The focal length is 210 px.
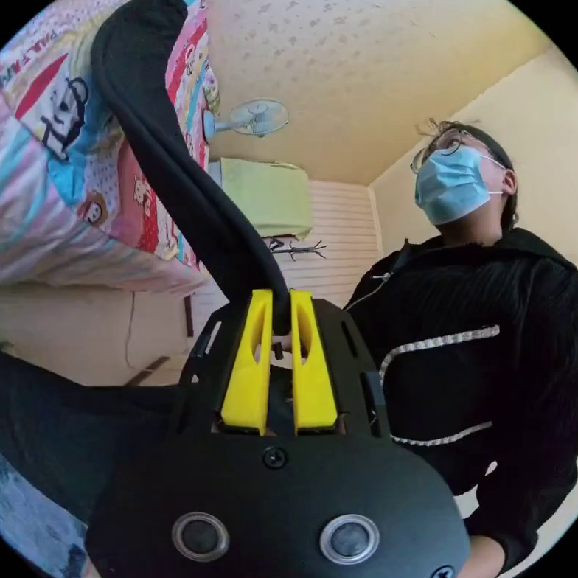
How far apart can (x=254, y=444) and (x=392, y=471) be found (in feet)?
0.131

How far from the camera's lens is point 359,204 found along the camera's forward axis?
299.7 cm

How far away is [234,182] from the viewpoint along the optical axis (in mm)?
2188

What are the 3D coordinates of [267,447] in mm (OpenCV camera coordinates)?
(-6, 43, 47)

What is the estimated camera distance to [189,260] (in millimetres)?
851

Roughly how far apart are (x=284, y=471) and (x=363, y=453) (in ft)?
0.073

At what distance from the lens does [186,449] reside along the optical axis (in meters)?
0.044

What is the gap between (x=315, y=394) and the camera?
0.223ft

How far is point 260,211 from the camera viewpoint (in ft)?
7.530

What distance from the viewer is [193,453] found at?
1.70 inches

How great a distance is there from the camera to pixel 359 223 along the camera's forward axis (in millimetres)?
2971

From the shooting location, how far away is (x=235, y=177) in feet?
7.190

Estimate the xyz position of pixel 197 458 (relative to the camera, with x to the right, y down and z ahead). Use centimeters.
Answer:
(-2.5, 4.6, 4.2)

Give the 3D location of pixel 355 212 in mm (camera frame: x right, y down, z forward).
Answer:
(1010, -1156, 2972)

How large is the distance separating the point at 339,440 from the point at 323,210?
121.43 inches
